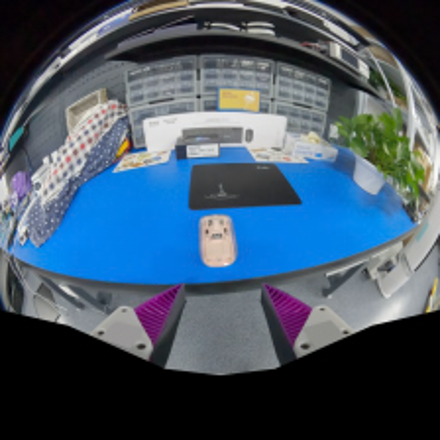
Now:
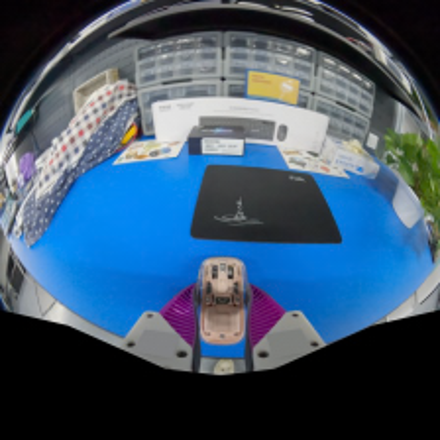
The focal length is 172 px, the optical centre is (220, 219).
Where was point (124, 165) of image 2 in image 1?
[123, 172]
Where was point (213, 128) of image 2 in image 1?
[194, 137]
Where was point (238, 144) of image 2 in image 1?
[215, 148]
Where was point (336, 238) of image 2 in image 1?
[298, 201]
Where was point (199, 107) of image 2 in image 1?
[181, 121]
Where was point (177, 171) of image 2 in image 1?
[170, 172]
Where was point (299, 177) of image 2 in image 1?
[264, 166]
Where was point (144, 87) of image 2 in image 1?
[133, 106]
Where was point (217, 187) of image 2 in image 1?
[203, 178]
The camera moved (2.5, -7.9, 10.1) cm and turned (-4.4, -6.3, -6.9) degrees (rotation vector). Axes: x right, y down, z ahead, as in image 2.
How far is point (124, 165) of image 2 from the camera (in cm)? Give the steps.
Match in image 1: (123, 172)
Lens distortion: too large to triangulate
Depth ≈ 41.2 cm
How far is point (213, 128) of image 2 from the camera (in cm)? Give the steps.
Match in image 1: (194, 137)
Lens distortion: too large to triangulate
Depth ≈ 42.7 cm
